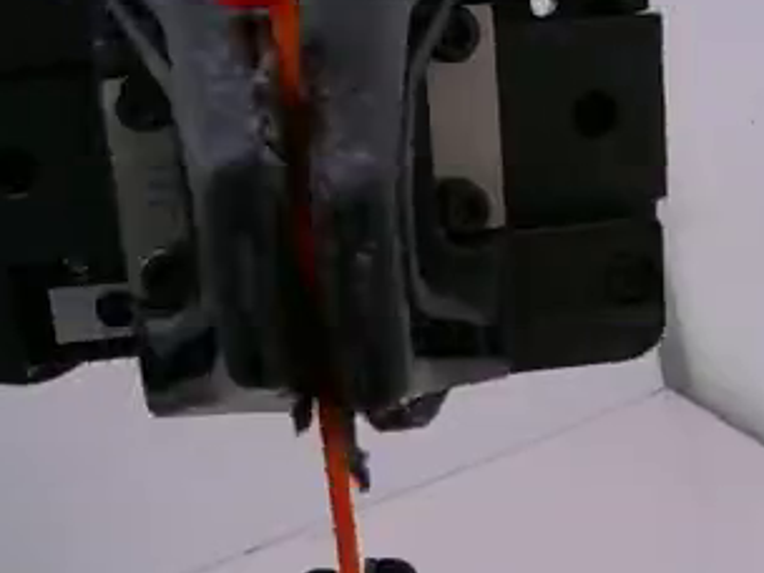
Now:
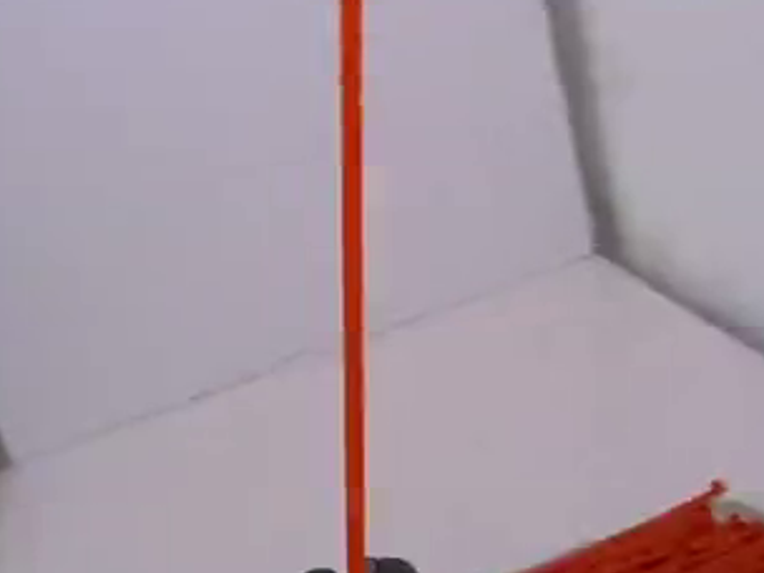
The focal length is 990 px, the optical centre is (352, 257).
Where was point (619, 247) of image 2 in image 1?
[697, 386]
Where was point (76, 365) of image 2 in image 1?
[125, 518]
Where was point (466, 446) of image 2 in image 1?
out of view
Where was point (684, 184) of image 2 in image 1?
out of view
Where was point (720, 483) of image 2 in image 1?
out of view
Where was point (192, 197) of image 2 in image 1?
hidden
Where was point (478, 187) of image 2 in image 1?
hidden
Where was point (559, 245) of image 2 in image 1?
[629, 383]
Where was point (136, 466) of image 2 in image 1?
out of view
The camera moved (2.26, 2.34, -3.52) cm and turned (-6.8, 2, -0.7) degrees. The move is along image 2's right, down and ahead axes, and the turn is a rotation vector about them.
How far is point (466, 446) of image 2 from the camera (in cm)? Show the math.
Match in image 1: out of view, so can't triangulate
Depth by eye ≈ 76.5 cm
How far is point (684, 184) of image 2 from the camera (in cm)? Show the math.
Match in image 1: out of view, so can't triangulate
Depth by eye ≈ 85.1 cm
